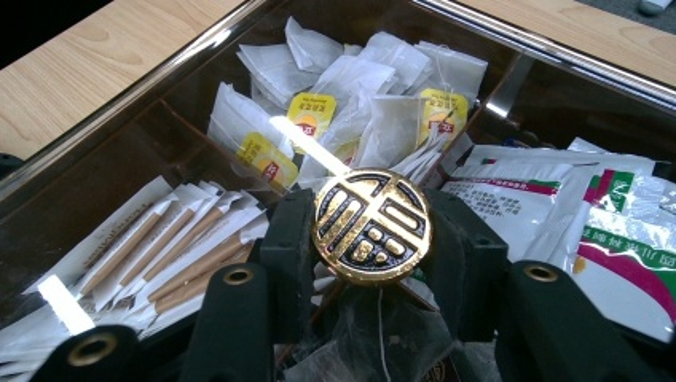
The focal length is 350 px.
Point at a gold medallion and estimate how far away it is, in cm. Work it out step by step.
Location: (372, 229)
Opposite edges: (314, 226), (431, 226)
Size in pixels = 431 − 314 = 117 px
Actual size ≈ 3.0 cm
Distance = focal length × actual size ÷ size in pixels = 350 × 3.0 ÷ 117 = 9.0 cm
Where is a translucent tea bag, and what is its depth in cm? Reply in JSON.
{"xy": [316, 48], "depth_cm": 19.9}
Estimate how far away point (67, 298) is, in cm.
14.7
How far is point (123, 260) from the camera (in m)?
0.15
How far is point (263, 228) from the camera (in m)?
0.15
